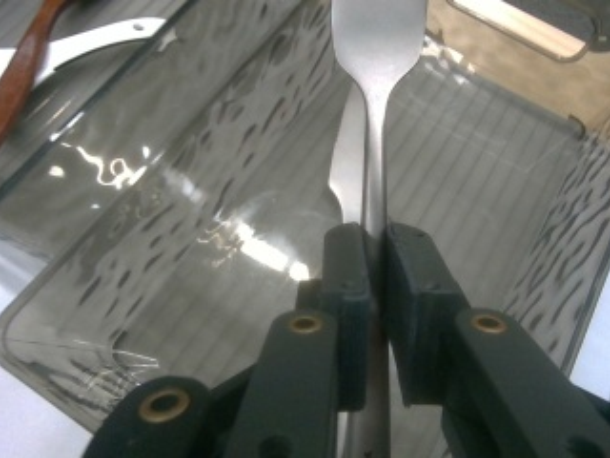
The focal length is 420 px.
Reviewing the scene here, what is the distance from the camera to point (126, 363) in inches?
7.60

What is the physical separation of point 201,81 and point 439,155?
134 mm

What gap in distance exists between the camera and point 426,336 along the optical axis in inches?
2.75

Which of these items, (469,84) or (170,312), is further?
(469,84)

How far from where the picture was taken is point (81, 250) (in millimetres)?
136

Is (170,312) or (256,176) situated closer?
(170,312)

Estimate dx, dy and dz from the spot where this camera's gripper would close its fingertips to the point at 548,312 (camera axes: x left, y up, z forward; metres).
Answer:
(-0.080, -0.027, 0.047)

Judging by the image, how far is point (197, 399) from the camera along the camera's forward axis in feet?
0.185

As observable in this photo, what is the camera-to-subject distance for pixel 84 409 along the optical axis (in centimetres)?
11.9

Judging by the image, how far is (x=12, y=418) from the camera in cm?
18.6

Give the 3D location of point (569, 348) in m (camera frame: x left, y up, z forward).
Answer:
(-0.088, -0.040, 0.131)

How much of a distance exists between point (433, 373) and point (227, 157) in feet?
0.471

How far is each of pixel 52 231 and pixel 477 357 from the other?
168 millimetres

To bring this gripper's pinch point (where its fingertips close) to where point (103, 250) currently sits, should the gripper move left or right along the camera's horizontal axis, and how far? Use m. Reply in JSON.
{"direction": "left", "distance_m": 0.086}

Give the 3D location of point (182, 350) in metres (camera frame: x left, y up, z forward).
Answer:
(0.056, -0.056, 0.196)

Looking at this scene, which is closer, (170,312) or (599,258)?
(599,258)

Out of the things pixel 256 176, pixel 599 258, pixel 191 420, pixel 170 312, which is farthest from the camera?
pixel 256 176

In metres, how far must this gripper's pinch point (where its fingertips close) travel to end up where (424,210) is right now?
0.122

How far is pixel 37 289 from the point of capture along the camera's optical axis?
0.127 meters

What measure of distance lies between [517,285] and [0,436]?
0.246m

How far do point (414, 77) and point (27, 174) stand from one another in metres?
0.207

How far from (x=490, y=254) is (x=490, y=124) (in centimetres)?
8.2

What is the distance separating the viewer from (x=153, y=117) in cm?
18.7

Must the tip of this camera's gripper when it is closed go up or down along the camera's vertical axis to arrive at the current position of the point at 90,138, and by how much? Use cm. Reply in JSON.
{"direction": "up", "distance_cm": 4.0}

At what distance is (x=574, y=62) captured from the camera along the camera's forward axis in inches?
8.61

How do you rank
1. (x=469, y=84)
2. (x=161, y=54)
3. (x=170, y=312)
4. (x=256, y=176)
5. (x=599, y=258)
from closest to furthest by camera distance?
(x=599, y=258) < (x=161, y=54) < (x=170, y=312) < (x=256, y=176) < (x=469, y=84)

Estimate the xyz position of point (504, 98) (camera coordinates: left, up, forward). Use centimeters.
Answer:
(-12.4, 8.2, 24.9)
